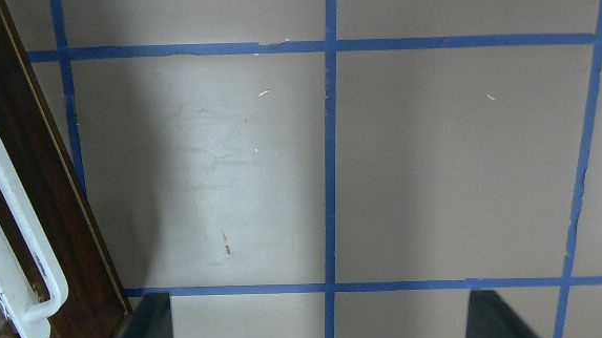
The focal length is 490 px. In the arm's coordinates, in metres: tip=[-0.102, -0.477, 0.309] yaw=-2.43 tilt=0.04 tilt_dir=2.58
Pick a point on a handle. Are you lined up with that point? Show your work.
Handle: pixel (28, 315)
Where the gripper would land: (298, 143)
Offset right in the image ≈ -0.181 m
Offset up in the image ≈ -0.083 m
Image right, in the arm's axes = (cos(yaw), sin(yaw)) = (cos(-2.43), sin(-2.43)) = (-0.757, -0.653)
Image up, in the arm's axes = (-sin(yaw), cos(yaw)) = (0.653, -0.757)
Move = offset right × image right + offset up × image up = -0.181 × (-0.757, -0.653) + (-0.083) × (0.653, -0.757) = (0.083, 0.181) m
Target = tip + move = (-0.102, -0.477) + (0.083, 0.181) = (-0.019, -0.296) m
Distance to move = √(0.083² + 0.181²) = 0.199 m
Lined up (within 0.02 m)? 0.199 ≥ 0.02, so no
